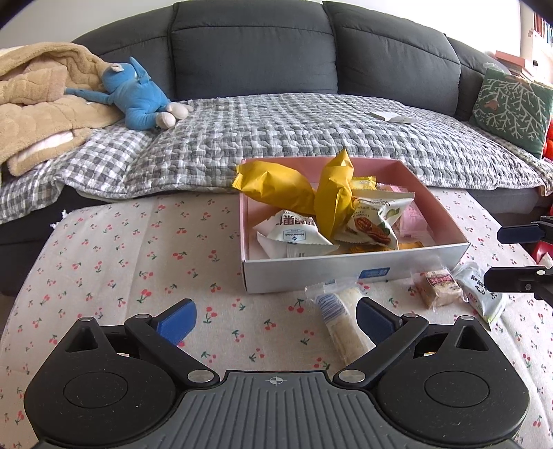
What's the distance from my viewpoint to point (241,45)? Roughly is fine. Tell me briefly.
In this image, the depth of point (241,45) is roughly 26 inches.

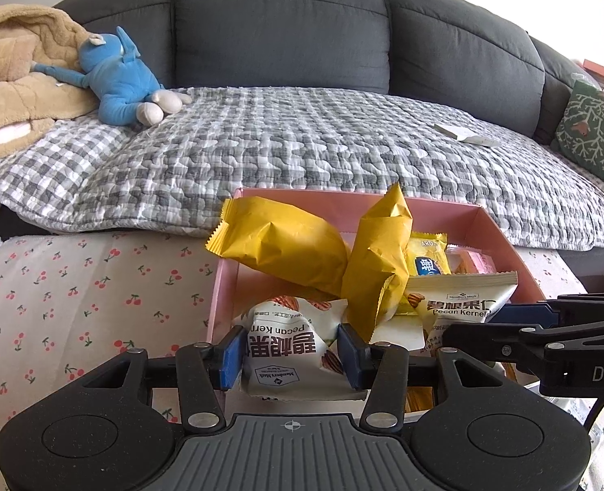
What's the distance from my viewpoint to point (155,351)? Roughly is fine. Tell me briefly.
In this image, the depth of point (155,351) is roughly 7 inches.

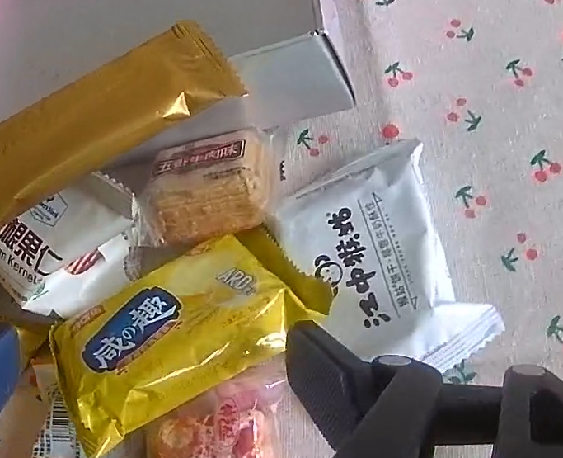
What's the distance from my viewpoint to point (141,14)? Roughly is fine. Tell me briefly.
In this image, the depth of point (141,14) is roughly 11 inches.

